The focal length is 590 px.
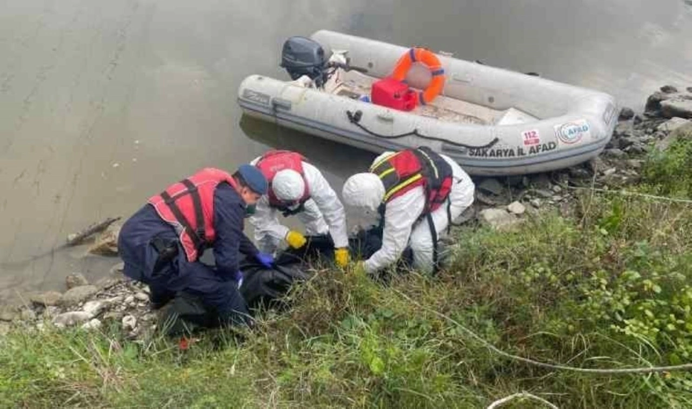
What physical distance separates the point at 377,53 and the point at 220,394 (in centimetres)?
464

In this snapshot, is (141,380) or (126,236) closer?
(141,380)

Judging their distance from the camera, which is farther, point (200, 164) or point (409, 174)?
point (200, 164)

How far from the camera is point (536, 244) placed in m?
3.15

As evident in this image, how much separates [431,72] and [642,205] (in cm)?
264

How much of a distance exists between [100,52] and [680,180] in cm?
617

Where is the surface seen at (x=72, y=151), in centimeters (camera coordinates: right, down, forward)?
(-260, -50, 557)

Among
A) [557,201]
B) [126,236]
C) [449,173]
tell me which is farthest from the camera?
[557,201]

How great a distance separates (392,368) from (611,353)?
962 millimetres

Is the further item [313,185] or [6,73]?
[6,73]

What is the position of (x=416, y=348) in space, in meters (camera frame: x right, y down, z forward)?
(0.32, 0.66, 2.68)

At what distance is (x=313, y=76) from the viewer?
19.4ft

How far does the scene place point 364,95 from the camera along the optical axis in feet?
19.7

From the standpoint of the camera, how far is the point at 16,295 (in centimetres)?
431

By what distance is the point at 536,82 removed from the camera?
18.6ft

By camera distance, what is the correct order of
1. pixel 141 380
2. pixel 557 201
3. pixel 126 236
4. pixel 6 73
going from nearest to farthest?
pixel 141 380 → pixel 126 236 → pixel 557 201 → pixel 6 73

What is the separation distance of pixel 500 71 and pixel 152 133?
3.55 metres

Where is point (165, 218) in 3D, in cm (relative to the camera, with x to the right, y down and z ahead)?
(-95, 7, 308)

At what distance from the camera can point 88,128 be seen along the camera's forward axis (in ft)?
19.2

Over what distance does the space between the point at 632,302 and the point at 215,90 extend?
507cm

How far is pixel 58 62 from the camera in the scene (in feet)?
21.9

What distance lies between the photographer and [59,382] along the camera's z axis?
2.47 m

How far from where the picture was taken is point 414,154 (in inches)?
142
